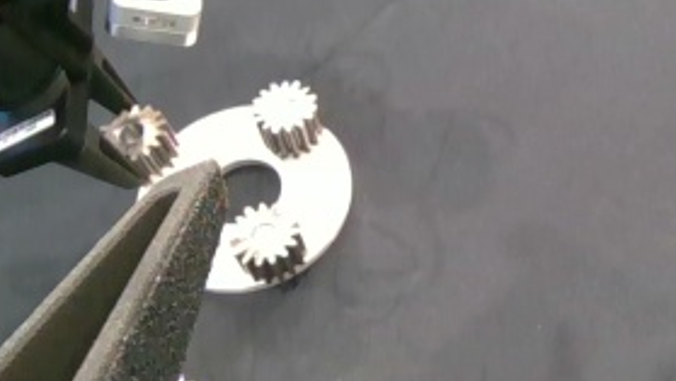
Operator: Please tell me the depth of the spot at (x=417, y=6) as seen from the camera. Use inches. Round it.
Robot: 24
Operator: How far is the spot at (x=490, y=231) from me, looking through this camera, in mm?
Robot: 485
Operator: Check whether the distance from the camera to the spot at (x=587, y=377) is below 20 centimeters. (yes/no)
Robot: no
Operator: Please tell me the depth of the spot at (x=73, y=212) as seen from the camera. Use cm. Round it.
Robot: 55
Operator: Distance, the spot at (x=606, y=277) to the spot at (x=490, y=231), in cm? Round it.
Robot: 8
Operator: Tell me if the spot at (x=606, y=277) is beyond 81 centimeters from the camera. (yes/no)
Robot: no
